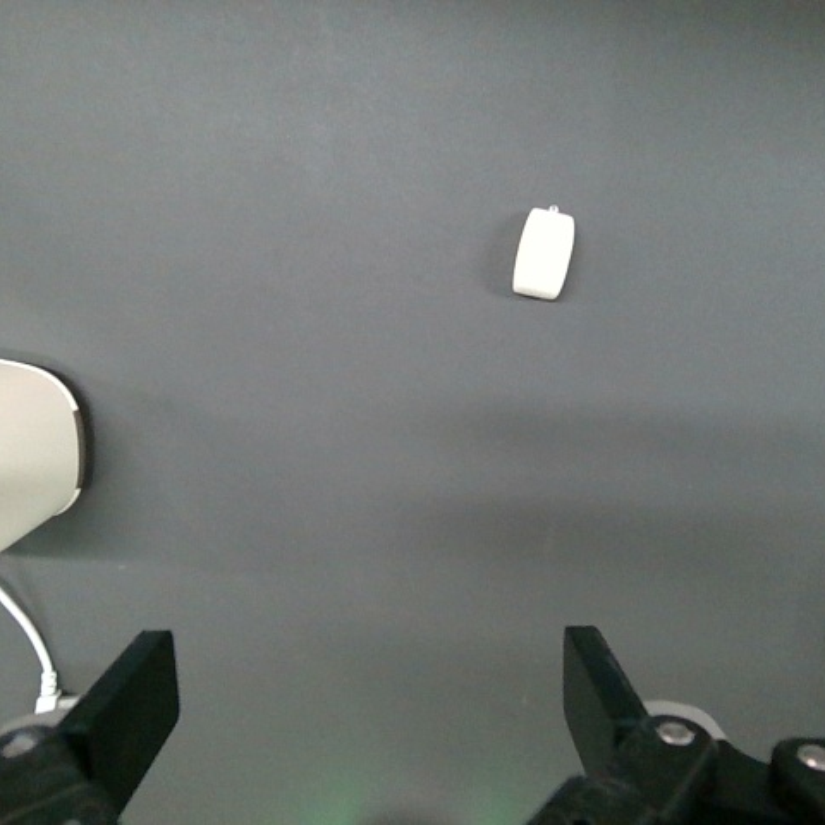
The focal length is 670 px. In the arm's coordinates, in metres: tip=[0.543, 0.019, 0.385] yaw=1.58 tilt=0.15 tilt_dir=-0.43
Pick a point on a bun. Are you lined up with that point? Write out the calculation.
Bun: pixel (542, 256)
Where the gripper would land: (432, 387)
Gap right in the image ≈ 0.082 m
Gap up in the image ≈ 0.102 m
Image right, in the arm's axes = (cos(yaw), sin(yaw)) = (cos(1.58), sin(1.58)) = (-0.009, 1.000)
Image up, in the arm's axes = (-sin(yaw), cos(yaw)) = (-1.000, -0.009)
Move = gap right * image right + gap up * image up = 0.082 * (-0.009, 1.000) + 0.102 * (-1.000, -0.009) = (-0.103, 0.081) m
New position = tip + move = (0.543, 0.019) + (-0.103, 0.081) = (0.440, 0.100) m
Length of the move = sqrt((-0.103)^2 + 0.081^2) = 0.131 m
Lined up (within 0.02 m)? 0.131 >= 0.02, so no
